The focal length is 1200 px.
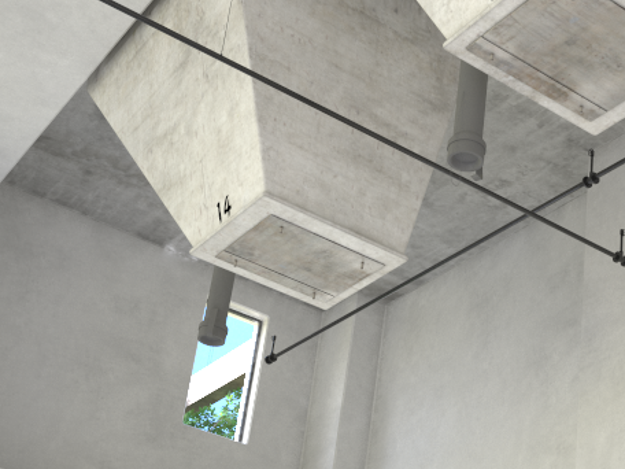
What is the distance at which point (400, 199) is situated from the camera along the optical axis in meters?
8.94

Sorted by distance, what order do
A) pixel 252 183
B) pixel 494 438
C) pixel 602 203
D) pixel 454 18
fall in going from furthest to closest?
pixel 494 438 > pixel 602 203 > pixel 252 183 > pixel 454 18

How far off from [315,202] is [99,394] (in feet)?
19.9

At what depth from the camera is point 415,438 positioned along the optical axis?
13.5 meters

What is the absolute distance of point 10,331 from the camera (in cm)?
1344

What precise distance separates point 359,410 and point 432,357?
1.24 m

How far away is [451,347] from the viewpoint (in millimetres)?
13628

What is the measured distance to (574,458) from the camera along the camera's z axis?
36.1 ft

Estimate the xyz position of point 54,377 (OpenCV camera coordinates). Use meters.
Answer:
(-2.82, 1.59, 13.49)

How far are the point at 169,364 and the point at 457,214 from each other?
3846 mm

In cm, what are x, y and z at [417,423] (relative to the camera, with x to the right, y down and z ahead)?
(120, 216, 1365)

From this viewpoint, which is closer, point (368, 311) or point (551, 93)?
point (551, 93)

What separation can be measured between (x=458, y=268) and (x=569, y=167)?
241 centimetres

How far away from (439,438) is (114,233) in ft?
15.0

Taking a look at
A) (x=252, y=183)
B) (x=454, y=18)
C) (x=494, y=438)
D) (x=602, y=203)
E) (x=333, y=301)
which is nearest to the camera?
(x=454, y=18)

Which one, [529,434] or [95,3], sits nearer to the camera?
[95,3]

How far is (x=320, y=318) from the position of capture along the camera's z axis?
1570cm

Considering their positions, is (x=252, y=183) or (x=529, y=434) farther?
(x=529, y=434)

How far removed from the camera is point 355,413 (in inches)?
569

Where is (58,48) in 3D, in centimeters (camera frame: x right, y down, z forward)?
(-212, -154, 1059)

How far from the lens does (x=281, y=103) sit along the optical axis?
867 centimetres

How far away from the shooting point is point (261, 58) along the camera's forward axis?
873cm

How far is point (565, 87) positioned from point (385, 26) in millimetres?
2796
